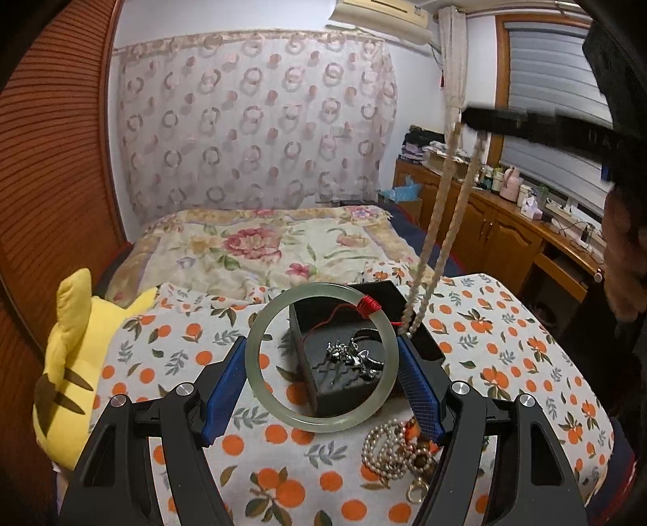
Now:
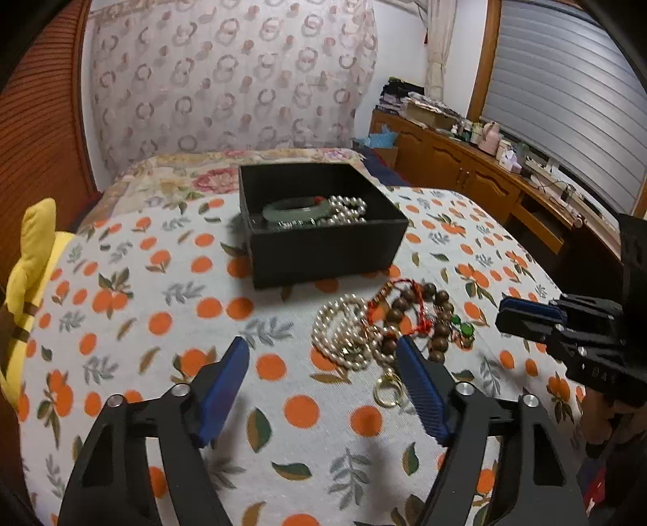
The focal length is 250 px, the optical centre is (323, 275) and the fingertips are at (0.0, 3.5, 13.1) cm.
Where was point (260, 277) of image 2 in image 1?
[320, 412]
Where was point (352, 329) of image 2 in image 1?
[393, 448]
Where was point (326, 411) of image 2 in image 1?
[371, 509]
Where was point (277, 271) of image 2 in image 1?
[334, 407]
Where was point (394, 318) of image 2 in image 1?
[426, 438]
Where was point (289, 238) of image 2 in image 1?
[346, 392]
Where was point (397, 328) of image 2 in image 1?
[427, 448]
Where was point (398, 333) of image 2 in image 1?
[428, 453]
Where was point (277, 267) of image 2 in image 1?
[334, 404]
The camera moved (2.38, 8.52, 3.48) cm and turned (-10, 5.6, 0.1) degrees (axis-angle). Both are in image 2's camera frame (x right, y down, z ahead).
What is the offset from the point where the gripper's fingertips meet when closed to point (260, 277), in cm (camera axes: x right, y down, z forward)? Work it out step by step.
In image 1: (320, 412)
Lens distortion: too large to triangulate
Depth by eye ≈ 18.3 cm
Right of the camera = (x - centre x) · depth / focal length = (260 - 323) · 18.3 / 250 = -4.6 cm
Down from the camera = (y - centre y) · depth / focal length = (277 - 275) · 18.3 / 250 = 0.1 cm
Offset = (right, down, depth) - fingertips = (-4.6, 0.1, 18.3) - (0.0, 3.5, 13.1) = (-4.6, -3.4, 5.2) cm
Between the fingers? no
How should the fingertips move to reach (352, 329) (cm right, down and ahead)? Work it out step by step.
In image 1: (393, 448)
Lens distortion: too large to triangulate
Depth by eye ≈ 18.0 cm
Right of the camera = (x - centre x) · depth / focal length = (352 - 323) · 18.0 / 250 = 2.1 cm
Down from the camera = (y - centre y) · depth / focal length = (329 - 275) · 18.0 / 250 = 3.9 cm
Offset = (right, down, depth) - fingertips = (2.1, 3.9, 18.0) - (0.0, 3.5, 13.1) = (2.1, 0.4, 4.9) cm
Between the fingers? no
